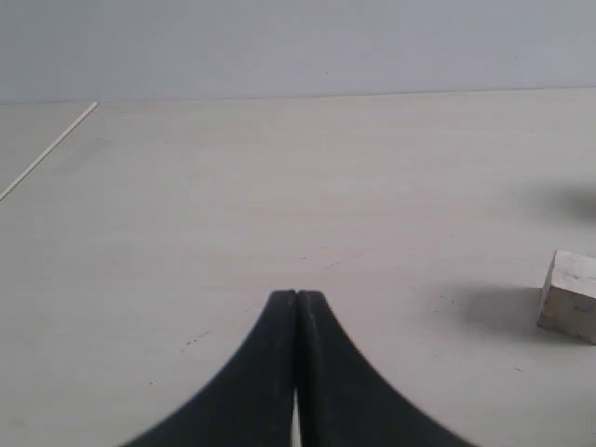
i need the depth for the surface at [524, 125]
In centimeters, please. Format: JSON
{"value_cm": 55.7}

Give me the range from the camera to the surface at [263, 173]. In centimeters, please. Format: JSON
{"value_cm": 50.5}

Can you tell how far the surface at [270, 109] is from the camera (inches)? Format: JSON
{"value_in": 25.3}

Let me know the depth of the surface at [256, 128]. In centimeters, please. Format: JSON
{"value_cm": 59.4}

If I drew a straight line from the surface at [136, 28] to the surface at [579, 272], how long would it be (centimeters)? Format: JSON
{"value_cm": 58.3}

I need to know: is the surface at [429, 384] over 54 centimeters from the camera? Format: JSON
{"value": false}

